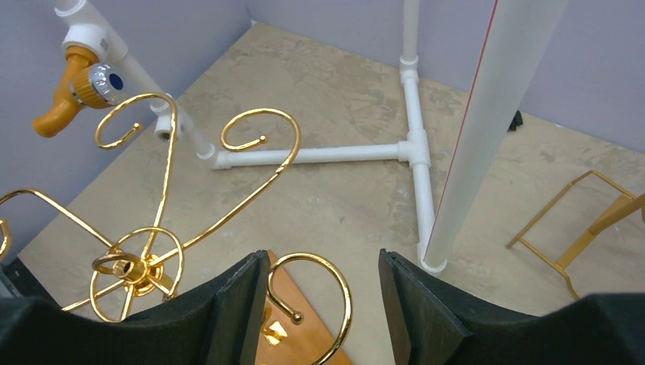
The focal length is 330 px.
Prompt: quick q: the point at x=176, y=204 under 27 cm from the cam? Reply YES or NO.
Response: NO

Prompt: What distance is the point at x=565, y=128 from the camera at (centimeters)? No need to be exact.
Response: 54

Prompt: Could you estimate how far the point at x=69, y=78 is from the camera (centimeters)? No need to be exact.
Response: 31

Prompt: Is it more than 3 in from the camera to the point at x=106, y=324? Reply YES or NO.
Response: NO

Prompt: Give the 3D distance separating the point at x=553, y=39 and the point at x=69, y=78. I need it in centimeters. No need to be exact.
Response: 59

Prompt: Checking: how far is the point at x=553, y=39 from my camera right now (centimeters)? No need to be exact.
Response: 45

